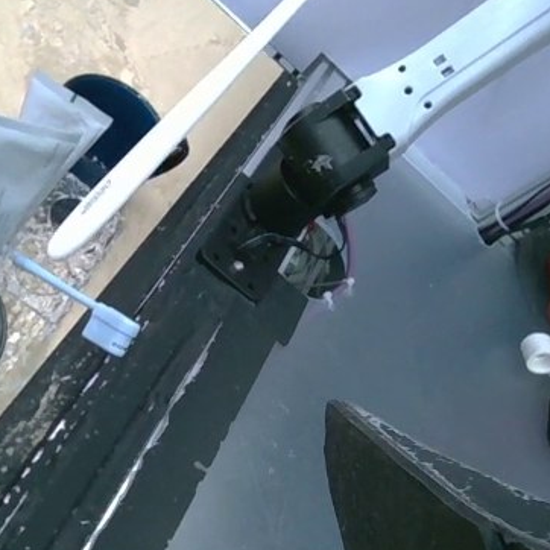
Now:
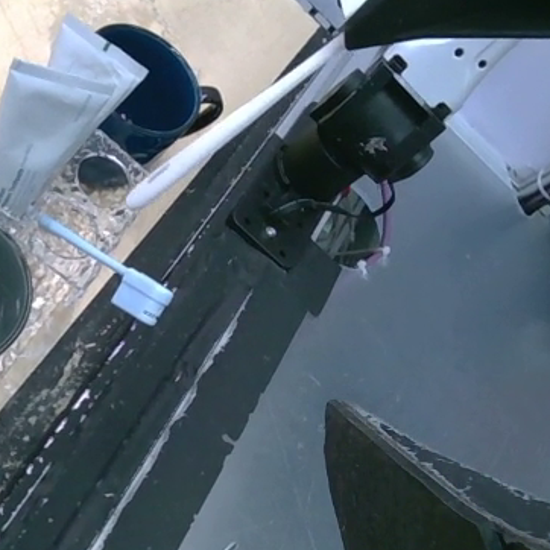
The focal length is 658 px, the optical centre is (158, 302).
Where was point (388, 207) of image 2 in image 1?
[350, 238]
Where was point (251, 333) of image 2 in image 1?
[221, 363]
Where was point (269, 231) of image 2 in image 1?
[237, 265]
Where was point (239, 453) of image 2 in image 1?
[211, 480]
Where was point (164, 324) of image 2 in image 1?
[136, 356]
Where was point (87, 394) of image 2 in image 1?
[63, 424]
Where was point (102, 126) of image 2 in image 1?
[72, 170]
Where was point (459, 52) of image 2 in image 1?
[408, 90]
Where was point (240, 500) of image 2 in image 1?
[213, 525]
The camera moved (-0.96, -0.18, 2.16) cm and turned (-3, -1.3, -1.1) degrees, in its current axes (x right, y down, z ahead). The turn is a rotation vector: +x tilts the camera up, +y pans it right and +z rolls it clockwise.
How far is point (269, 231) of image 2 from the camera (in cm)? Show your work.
Match in image 1: (237, 265)
Lens distortion: small
Corrected for the turn = (237, 265) rotated by (3, 1.3, 1.1) degrees = (254, 232)
Parallax in x = 254 − 269 = -15 px
Pixels from centre = 254 − 158 = 96 px
Depth = (focal length × move right − pixels from centre × move ahead) ÷ parallax = (658 × (-0.96) − 96 × 2.16) ÷ (-15) = (-631.68 − 207.36) ÷ (-15) = -839.04 ÷ (-15) = 55.9 cm
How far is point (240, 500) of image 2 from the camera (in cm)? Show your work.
Match in image 1: (213, 525)
Lens distortion: small
Corrected for the turn = (213, 525) rotated by (3, 1.3, 1.1) degrees = (223, 489)
Parallax in x = 223 − 240 = -17 px
Pixels from centre = 223 − 158 = 65 px
Depth = (focal length × move right − pixels from centre × move ahead) ÷ parallax = (658 × (-0.96) − 65 × 2.16) ÷ (-17) = (-631.68 − 140.4) ÷ (-17) = -772.08 ÷ (-17) = 45.4 cm
